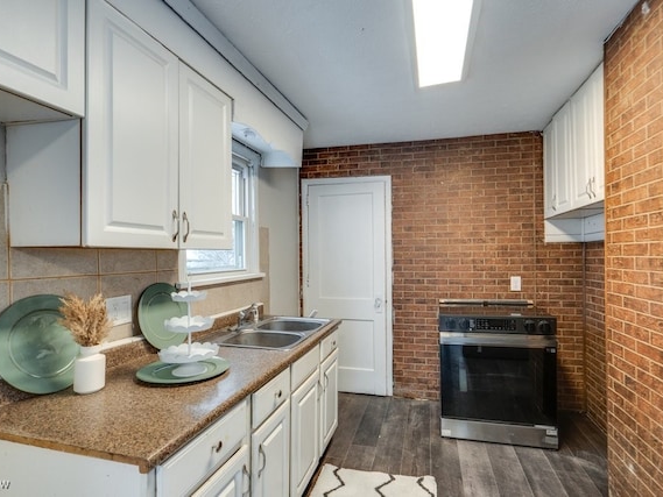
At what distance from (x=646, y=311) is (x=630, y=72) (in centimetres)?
105

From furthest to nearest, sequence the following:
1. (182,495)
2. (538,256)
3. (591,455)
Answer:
(538,256), (591,455), (182,495)

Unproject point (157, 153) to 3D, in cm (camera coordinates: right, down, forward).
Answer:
(-65, -36, 142)

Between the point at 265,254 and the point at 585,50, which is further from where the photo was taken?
the point at 265,254

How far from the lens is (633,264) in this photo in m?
1.77

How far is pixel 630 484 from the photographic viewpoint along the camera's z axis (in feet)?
5.94

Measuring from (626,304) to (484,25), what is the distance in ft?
4.73

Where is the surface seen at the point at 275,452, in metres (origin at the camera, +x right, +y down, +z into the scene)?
(-0.24, 0.88, 1.66)

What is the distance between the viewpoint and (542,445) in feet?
8.77

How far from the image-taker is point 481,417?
9.17ft

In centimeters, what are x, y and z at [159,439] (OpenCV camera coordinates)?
(-45, 49, 98)

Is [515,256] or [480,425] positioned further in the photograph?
[515,256]

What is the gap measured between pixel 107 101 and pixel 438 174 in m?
2.86

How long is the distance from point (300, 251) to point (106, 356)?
94.2 inches

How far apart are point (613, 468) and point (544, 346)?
0.83 meters

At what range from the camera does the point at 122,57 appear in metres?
1.26

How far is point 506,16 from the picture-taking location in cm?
172

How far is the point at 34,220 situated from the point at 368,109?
2.20 m

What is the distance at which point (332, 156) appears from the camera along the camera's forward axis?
3731 mm

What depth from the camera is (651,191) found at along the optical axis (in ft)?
5.30

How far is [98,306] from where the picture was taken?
49.7 inches

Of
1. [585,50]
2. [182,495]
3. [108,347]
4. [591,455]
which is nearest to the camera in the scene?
[182,495]

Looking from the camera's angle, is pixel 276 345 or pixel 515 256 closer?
pixel 276 345
